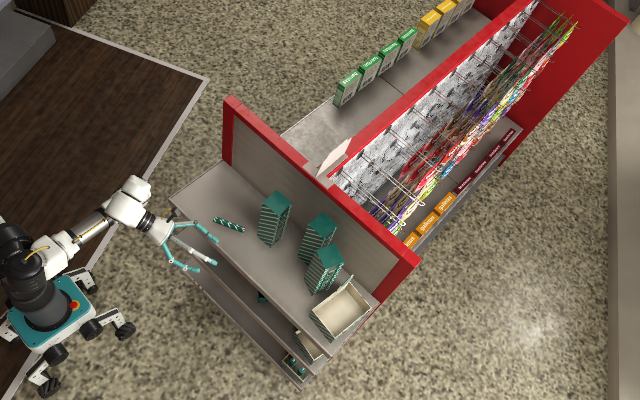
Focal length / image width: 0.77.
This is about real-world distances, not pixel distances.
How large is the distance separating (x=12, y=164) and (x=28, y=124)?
0.301 meters

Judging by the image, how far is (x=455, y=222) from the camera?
3.338m

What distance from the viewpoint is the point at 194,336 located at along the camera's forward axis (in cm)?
266.6

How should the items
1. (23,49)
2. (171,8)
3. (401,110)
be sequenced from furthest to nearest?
(171,8) > (23,49) > (401,110)

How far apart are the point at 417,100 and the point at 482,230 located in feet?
5.330

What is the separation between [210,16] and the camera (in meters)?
3.867

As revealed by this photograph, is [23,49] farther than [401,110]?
Yes

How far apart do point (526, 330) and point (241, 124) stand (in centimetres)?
223.9

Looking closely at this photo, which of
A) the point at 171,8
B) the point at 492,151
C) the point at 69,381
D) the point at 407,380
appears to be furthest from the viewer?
the point at 171,8

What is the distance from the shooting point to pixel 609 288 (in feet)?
10.769

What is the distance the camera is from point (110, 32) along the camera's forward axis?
3.602 metres

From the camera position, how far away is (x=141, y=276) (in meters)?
2.773

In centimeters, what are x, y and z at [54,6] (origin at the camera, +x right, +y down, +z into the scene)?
(-182.4, -132.9, 342.4)

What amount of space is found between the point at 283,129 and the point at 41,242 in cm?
211.0

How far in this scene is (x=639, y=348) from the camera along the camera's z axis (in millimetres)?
3011

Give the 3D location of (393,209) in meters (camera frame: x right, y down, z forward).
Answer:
(0.271, 0.035, 1.834)

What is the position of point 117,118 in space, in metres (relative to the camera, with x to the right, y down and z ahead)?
(-1.322, -0.532, 3.252)

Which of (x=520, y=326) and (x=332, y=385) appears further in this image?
(x=520, y=326)

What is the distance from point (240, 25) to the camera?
12.726 ft

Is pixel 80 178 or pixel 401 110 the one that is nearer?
pixel 401 110

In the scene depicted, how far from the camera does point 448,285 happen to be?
3.096m

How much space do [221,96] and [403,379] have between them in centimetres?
220.0

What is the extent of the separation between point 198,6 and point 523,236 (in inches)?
116.80
